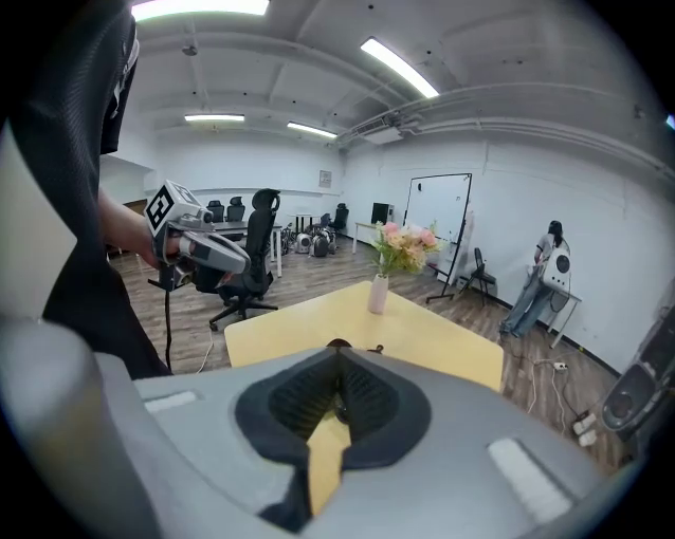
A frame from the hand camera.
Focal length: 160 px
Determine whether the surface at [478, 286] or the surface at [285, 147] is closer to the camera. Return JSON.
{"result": "surface at [478, 286]"}
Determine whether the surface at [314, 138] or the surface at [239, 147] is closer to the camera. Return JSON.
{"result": "surface at [239, 147]"}
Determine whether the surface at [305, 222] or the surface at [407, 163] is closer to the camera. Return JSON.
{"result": "surface at [407, 163]"}
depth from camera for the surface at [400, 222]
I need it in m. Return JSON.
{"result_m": 3.74}
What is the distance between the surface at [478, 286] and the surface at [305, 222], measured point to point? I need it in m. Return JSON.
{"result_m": 4.75}
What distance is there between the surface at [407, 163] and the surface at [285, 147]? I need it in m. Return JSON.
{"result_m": 3.51}
